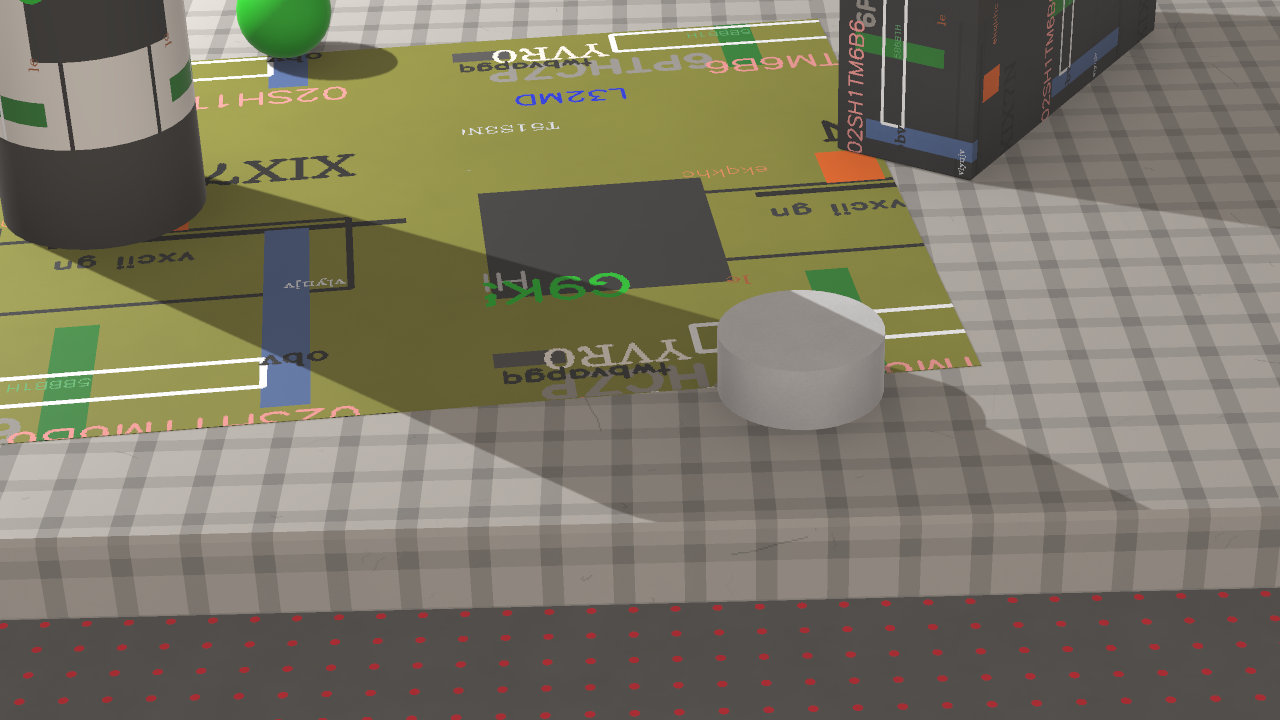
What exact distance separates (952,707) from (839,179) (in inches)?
47.17

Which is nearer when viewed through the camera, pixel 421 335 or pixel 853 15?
pixel 421 335

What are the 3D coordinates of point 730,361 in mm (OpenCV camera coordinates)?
(29, 0, 815)

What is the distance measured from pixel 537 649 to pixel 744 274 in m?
1.315

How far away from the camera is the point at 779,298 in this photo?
84.4cm

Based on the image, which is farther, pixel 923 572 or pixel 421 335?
pixel 421 335

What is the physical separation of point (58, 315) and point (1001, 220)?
340 millimetres

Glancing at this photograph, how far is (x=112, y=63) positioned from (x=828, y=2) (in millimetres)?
355

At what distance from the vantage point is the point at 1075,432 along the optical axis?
80.8cm

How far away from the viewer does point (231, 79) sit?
106.9cm

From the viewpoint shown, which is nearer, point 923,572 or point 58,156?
point 923,572

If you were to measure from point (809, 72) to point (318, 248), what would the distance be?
241 mm

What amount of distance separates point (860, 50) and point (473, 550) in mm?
296

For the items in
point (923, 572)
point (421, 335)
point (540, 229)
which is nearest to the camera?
point (923, 572)

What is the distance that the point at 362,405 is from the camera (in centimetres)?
83.3

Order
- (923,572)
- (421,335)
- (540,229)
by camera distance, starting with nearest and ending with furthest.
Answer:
(923,572)
(421,335)
(540,229)

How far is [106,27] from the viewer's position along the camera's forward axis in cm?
89.7

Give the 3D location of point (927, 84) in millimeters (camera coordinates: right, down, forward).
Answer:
(108, -103, 958)

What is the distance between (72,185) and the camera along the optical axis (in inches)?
36.33

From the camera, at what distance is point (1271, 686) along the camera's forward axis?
2115 mm

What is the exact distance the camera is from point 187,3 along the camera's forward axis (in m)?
1.146

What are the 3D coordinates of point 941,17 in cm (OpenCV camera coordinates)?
(11.1, -12.6, 94.2)

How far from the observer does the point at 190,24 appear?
1124 millimetres
